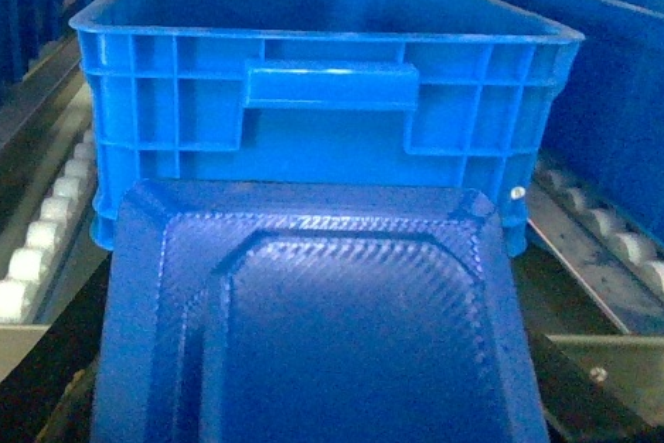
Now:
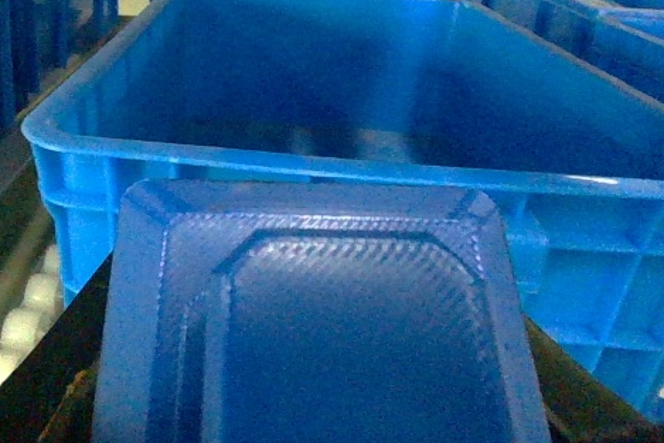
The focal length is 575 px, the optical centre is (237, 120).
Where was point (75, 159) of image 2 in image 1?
[107, 39]
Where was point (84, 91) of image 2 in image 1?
[101, 11]
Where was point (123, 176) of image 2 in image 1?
[142, 52]
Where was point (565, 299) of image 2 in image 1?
[439, 123]
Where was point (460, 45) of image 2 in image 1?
out of view
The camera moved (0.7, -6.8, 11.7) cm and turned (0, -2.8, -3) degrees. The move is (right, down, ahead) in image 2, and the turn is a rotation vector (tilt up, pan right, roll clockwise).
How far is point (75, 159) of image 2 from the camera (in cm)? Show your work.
Same point in image 1: (107, 39)
Lens distortion: small
Corrected for the turn = (107, 39) rotated by (0, 2.8, 3) degrees = (141, 34)
Parallax in y = 34 - 159 = -125 px
Pixels from centre = 34 - 120 = -86 px
Depth = (focal length * move down - pixels from centre * move ahead) / parallax = (575 * (-6.8) - (-86) * 11.7) / (-125) = (-3910 - (-1006.2)) / (-125) = -2903.8 / (-125) = 23.2 cm
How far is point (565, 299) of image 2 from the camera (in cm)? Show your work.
Same point in image 1: (439, 123)
Lens distortion: small
Corrected for the turn = (439, 123) rotated by (0, 2.8, 3) degrees = (471, 135)
Parallax in y = 135 - 299 = -164 px
Pixels from centre = 135 - 120 = 15 px
Depth = (focal length * move down - pixels from centre * move ahead) / parallax = (575 * (-6.8) - 15 * 11.7) / (-164) = (-3910 - 175.5) / (-164) = -4085.5 / (-164) = 24.9 cm
